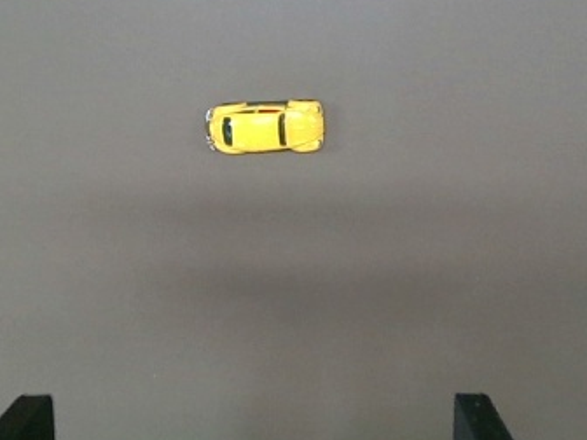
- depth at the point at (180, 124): 64.0 centimetres
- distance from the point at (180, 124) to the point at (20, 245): 20.6 centimetres
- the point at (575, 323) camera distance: 68.5 centimetres
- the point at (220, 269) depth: 68.2 centimetres
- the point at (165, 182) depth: 65.7 centimetres
